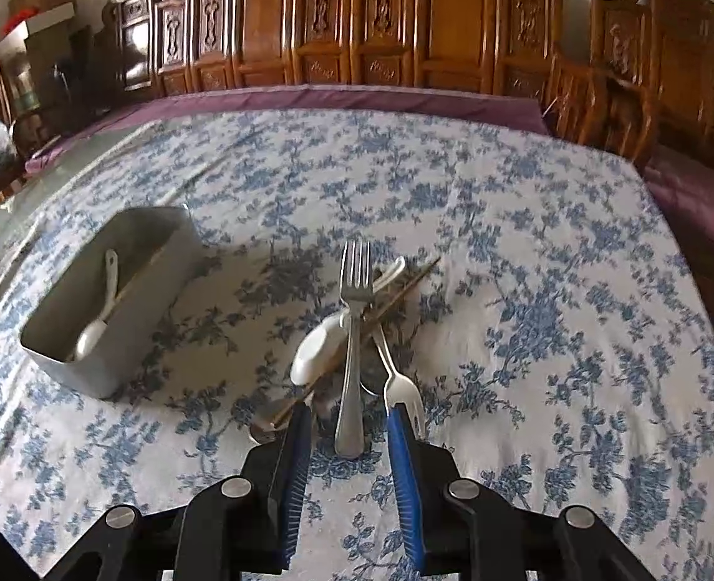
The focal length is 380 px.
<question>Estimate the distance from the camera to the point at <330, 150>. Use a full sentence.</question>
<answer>In this image, the depth of the point at <330, 150> is roughly 555 mm.</answer>
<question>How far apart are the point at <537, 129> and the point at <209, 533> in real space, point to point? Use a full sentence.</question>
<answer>The vector from the point at <537, 129> to the point at <209, 533> has a length of 1091 mm.</answer>
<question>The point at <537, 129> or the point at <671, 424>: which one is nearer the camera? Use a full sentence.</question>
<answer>Of the point at <537, 129> and the point at <671, 424>, nearest the camera position is the point at <671, 424>.</answer>
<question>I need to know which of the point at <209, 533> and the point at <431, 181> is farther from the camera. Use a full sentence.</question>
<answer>Given the point at <209, 533> and the point at <431, 181>, the farther one from the lens is the point at <431, 181>.</answer>
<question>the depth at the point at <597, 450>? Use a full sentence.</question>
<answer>The z-distance from the camera to the point at <597, 450> is 223 mm.</answer>
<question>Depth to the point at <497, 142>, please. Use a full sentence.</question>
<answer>Seen from the camera, the point at <497, 142> lies at a depth of 572 mm.</answer>
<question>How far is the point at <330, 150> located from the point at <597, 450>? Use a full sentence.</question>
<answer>The point at <597, 450> lies at a distance from the point at <330, 150> of about 513 mm.</answer>
